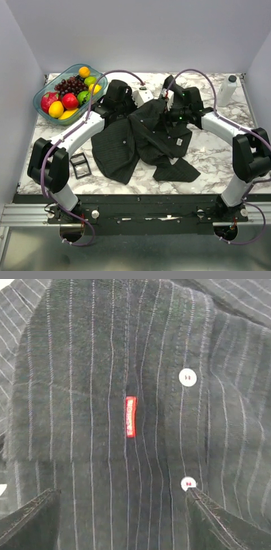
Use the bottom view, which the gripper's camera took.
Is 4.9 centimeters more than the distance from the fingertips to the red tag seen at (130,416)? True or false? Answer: False
